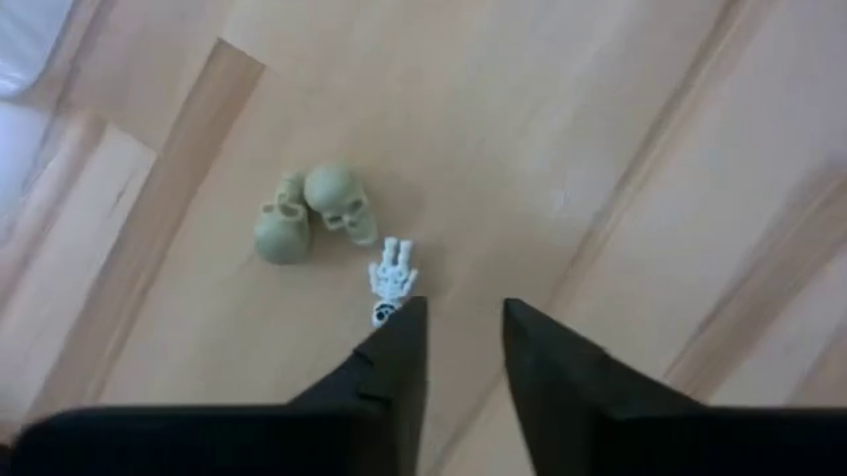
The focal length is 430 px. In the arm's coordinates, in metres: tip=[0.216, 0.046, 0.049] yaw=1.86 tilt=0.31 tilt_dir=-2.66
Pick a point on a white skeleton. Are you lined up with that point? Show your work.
White skeleton: pixel (392, 275)
Spot straight below the gripper: (463, 283)
Offset right in the image ~ -0.027 m
Offset up in the image ~ 0.004 m
Image right, in the arm's axes = (cos(yaw), sin(yaw)) = (cos(1.86), sin(1.86)) = (-0.285, 0.958)
Image up, in the arm's axes = (-sin(yaw), cos(yaw)) = (-0.958, -0.285)
Move = offset right * image right + offset up * image up = -0.027 * (-0.285, 0.958) + 0.004 * (-0.958, -0.285) = (0.004, -0.027) m
New position = tip + move = (0.216, 0.046) + (0.004, -0.027) = (0.220, 0.019) m
Distance to move = sqrt(0.004**2 + (-0.027)**2) = 0.027 m
Lined up (within 0.02 m)? 0.027 >= 0.02, so no
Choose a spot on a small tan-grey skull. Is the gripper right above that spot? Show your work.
Small tan-grey skull: pixel (336, 198)
Spot straight below the gripper: (463, 283)
Offset right in the image ~ -0.044 m
Offset up in the image ~ 0.033 m
Image right, in the arm's axes = (cos(yaw), sin(yaw)) = (cos(1.86), sin(1.86)) = (-0.285, 0.958)
Image up, in the arm's axes = (-sin(yaw), cos(yaw)) = (-0.958, -0.285)
Move = offset right * image right + offset up * image up = -0.044 * (-0.285, 0.958) + 0.033 * (-0.958, -0.285) = (-0.019, -0.052) m
New position = tip + move = (0.216, 0.046) + (-0.019, -0.052) = (0.197, -0.006) m
Distance to move = sqrt((-0.019)**2 + (-0.052)**2) = 0.055 m
Lined up (within 0.02 m)? 0.055 >= 0.02, so no
